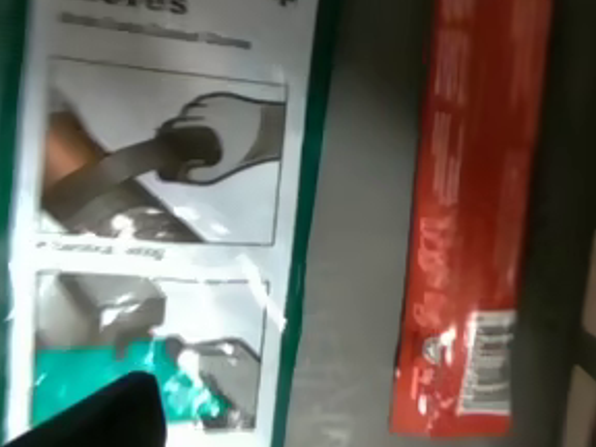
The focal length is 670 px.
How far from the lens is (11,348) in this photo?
0.576ft

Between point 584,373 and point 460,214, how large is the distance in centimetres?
5.2

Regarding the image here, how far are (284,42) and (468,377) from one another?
0.333ft

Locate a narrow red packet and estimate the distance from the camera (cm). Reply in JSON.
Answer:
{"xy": [477, 129], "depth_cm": 16.6}

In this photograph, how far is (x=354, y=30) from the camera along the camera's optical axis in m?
0.16

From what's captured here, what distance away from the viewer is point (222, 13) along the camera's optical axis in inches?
6.22

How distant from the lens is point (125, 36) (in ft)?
0.52

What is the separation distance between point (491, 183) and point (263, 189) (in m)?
0.06

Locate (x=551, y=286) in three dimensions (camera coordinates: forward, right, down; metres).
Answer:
(0.176, 0.069, 0.018)

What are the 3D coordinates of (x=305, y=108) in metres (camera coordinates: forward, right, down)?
(0.165, 0.002, -0.028)

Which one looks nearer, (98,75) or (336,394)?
(98,75)

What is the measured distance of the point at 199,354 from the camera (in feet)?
0.58

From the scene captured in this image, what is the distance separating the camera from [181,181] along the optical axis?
16.7 centimetres

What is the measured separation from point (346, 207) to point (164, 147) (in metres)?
0.04

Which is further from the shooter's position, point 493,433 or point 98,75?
point 493,433

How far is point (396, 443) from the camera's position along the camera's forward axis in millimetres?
188

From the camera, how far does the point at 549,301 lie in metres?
0.18
